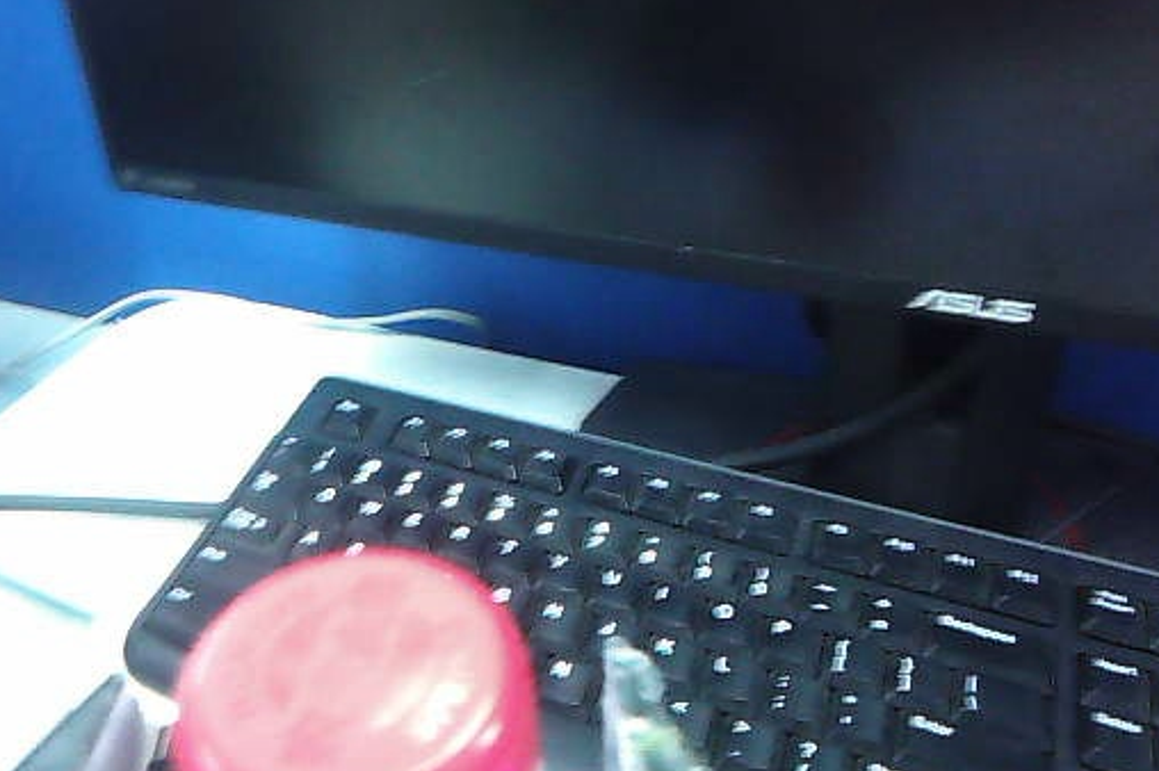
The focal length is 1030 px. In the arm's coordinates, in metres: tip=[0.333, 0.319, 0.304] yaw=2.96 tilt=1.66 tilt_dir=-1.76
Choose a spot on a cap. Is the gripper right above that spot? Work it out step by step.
Cap: at (359, 692)
Going straight down, the gripper lands at: (372, 683)
Error right in the picture ≈ 0.000 m
Error up in the picture ≈ -0.005 m
Picture right, in the arm's axes = (cos(yaw), sin(yaw)) = (cos(2.96), sin(2.96)) = (-0.984, 0.181)
Picture up, in the arm's axes = (-sin(yaw), cos(yaw)) = (-0.181, -0.984)
Move = error right * picture right + error up * picture up = 0.000 * (-0.984, 0.181) + (-0.005) * (-0.181, -0.984) = (0.001, 0.005) m
Goal = tip + move = (0.333, 0.319) + (0.001, 0.005) = (0.334, 0.324) m
Length of the move = sqrt(0.001^2 + 0.005^2) = 0.005 m
Lined up (within 0.02 m)? 0.005 < 0.02, so yes
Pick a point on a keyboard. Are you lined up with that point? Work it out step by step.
Keyboard: at (820, 603)
Going straight down, the gripper lands at: (372, 683)
Error right in the picture ≈ 0.110 m
Error up in the picture ≈ 0.193 m
Picture right, in the arm's axes = (cos(yaw), sin(yaw)) = (cos(2.96), sin(2.96)) = (-0.984, 0.181)
Picture up, in the arm's axes = (-sin(yaw), cos(yaw)) = (-0.181, -0.984)
Move = error right * picture right + error up * picture up = 0.110 * (-0.984, 0.181) + 0.193 * (-0.181, -0.984) = (-0.143, -0.170) m
Goal = tip + move = (0.333, 0.319) + (-0.143, -0.170) = (0.190, 0.149) m
Length of the move = sqrt((-0.143)^2 + (-0.170)^2) = 0.222 m
Lined up (within 0.02 m)? 0.222 >= 0.02, so no
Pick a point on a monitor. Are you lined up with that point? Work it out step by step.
Monitor: at (637, 7)
Going straight down, the gripper lands at: (372, 683)
Error right in the picture ≈ 0.053 m
Error up in the picture ≈ 0.225 m
Picture right, in the arm's axes = (cos(yaw), sin(yaw)) = (cos(2.96), sin(2.96)) = (-0.984, 0.181)
Picture up, in the arm's axes = (-sin(yaw), cos(yaw)) = (-0.181, -0.984)
Move = error right * picture right + error up * picture up = 0.053 * (-0.984, 0.181) + 0.225 * (-0.181, -0.984) = (-0.093, -0.212) m
Goal = tip + move = (0.333, 0.319) + (-0.093, -0.212) = (0.240, 0.107) m
Length of the move = sqrt((-0.093)^2 + (-0.212)^2) = 0.232 m
Lined up (within 0.02 m)? 0.232 >= 0.02, so no
